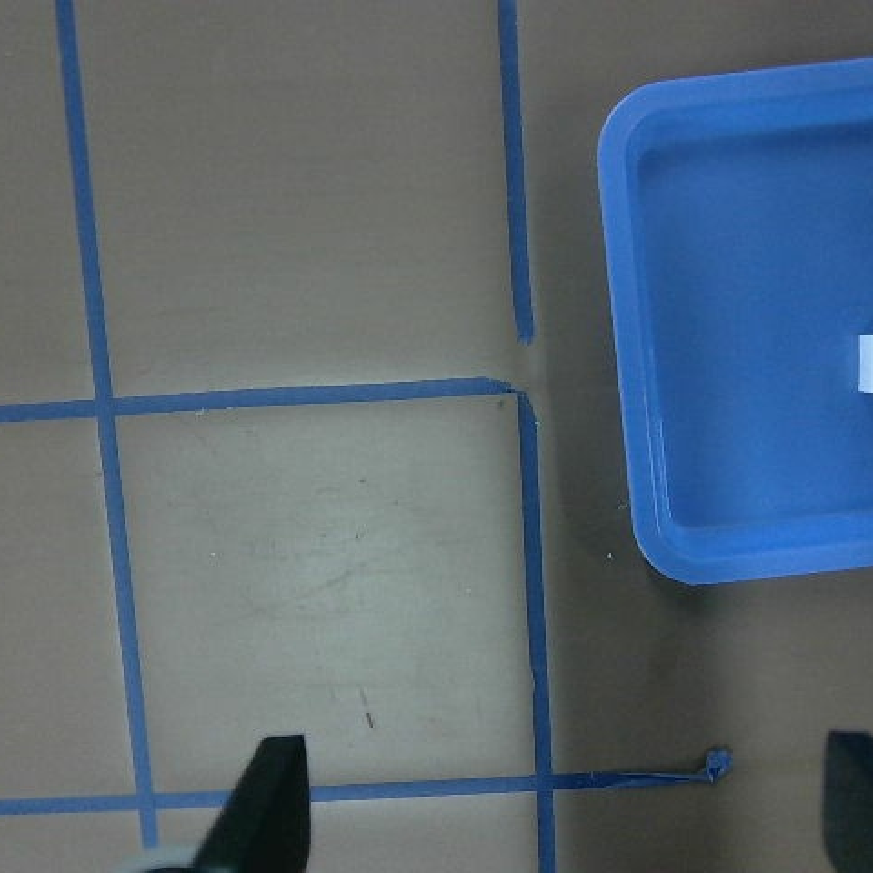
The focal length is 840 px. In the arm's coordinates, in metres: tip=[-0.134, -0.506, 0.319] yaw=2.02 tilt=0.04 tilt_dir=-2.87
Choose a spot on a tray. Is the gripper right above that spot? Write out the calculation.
Tray: pixel (797, 210)
Going straight down, the gripper lands at: (527, 498)
Error right in the image ≈ 0.154 m
Error up in the image ≈ 0.158 m
Image right, in the arm's axes = (cos(yaw), sin(yaw)) = (cos(2.02), sin(2.02)) = (-0.434, 0.901)
Image up, in the arm's axes = (-sin(yaw), cos(yaw)) = (-0.901, -0.434)
Move = error right × image right + error up × image up = 0.154 × (-0.434, 0.901) + 0.158 × (-0.901, -0.434) = (-0.209, 0.070) m
Goal = tip + move = (-0.134, -0.506) + (-0.209, 0.070) = (-0.343, -0.436) m
Distance to move = √((-0.209)² + 0.070²) = 0.220 m
Lined up (within 0.02 m)? 0.220 ≥ 0.02, so no
